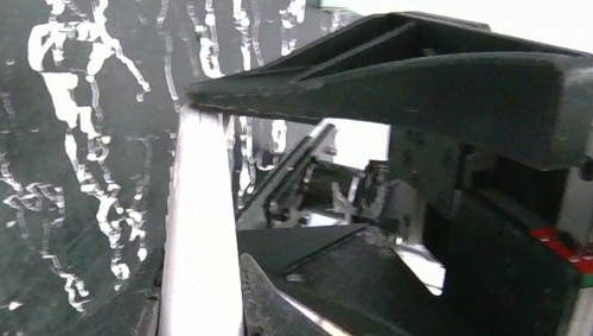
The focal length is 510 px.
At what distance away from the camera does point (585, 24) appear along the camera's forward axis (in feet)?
2.257

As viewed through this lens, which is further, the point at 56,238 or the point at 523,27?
the point at 523,27

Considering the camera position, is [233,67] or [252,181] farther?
[252,181]

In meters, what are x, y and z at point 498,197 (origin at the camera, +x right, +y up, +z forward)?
(0.060, -0.009, 0.166)

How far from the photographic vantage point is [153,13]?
288 mm

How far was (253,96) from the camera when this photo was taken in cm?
16.4

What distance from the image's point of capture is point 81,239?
0.870ft

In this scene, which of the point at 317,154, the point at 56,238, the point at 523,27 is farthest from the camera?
the point at 523,27

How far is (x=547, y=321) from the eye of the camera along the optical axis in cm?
13.9

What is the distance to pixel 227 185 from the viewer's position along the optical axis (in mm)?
136

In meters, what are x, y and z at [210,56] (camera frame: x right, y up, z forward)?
(-0.061, 0.078, 0.359)

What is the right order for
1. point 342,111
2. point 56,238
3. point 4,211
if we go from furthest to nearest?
1. point 56,238
2. point 4,211
3. point 342,111

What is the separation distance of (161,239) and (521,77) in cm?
27.5

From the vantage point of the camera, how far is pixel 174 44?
31.3cm

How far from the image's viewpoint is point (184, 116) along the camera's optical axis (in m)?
0.174

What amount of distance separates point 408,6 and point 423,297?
25.31 inches

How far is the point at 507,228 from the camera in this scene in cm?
15.2

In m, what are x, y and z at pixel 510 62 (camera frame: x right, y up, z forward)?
(0.045, 0.023, 0.120)

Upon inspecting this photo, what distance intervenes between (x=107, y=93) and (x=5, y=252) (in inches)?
3.83

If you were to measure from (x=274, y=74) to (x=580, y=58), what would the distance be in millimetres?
95

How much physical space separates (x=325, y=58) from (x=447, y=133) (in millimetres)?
66

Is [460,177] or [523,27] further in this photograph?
[523,27]

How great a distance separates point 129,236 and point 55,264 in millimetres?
63
